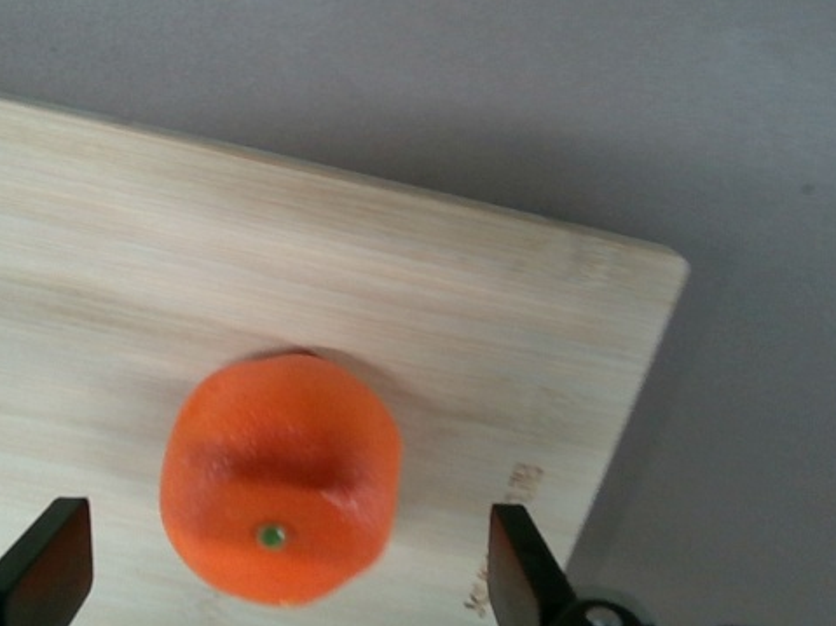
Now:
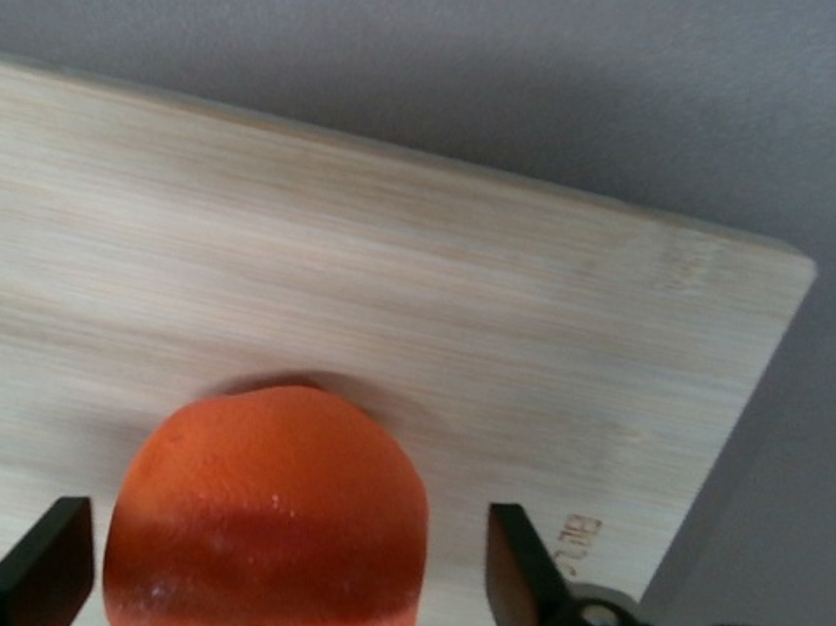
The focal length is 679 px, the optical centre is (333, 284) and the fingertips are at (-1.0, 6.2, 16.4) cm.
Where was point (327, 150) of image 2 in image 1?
[324, 181]
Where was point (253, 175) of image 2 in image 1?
[271, 199]
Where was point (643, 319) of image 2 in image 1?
[562, 305]
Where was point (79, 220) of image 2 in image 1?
[142, 233]
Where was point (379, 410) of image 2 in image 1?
[364, 377]
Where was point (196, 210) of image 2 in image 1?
[229, 224]
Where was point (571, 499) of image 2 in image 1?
[516, 450]
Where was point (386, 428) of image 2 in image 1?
[370, 391]
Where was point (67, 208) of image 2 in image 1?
[134, 224]
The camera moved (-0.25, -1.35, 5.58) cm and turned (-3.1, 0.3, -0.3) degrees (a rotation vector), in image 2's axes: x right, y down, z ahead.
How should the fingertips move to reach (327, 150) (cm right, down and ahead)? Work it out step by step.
Same point in image 1: (324, 181)
Lens distortion: small
With the camera's turn undone = (324, 181) rotated by (3.1, -0.3, 0.3) degrees = (321, 143)
Disparity in y = 143 − 150 = -7 px, too small to triangulate
Estimated depth ≈ 15.3 cm
Right of the camera = (x − centre x) × depth ÷ focal length = (327 − 333) × 15.3 ÷ 679 = -0.1 cm
Down from the camera = (y − centre y) × depth ÷ focal length = (150 − 284) × 15.3 ÷ 679 = -3.0 cm
From the fingertips = (right, down, depth) − fingertips = (-0.1, -3.0, 15.3) − (-1.0, 6.2, 16.4) = (0.9, -9.2, -1.1) cm
Between the fingers? no
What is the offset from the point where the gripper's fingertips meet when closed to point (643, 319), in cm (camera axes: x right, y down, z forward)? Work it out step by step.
Same point in image 1: (562, 305)
Lens distortion: small
With the camera's turn undone = (562, 305) rotated by (3.1, -0.3, 0.3) degrees = (558, 269)
Disparity in x = 558 − 643 = -85 px
Pixels from centre = 558 − 333 = 225 px
Depth = (focal length × move right − pixels from centre × move ahead) ÷ disparity = (679 × (-0.25) − 225 × 5.58) ÷ (-85) = (-169.75 − 1255.5) ÷ (-85) = -1425.25 ÷ (-85) = 16.8 cm
Right of the camera = (x − centre x) × depth ÷ focal length = (643 − 333) × 16.8 ÷ 679 = 7.7 cm
Down from the camera = (y − centre y) × depth ÷ focal length = (319 − 284) × 16.8 ÷ 679 = 0.9 cm
From the fingertips = (right, down, depth) − fingertips = (7.7, 0.9, 16.8) − (-1.0, 6.2, 16.4) = (8.7, -5.3, 0.4) cm
Between the fingers? no
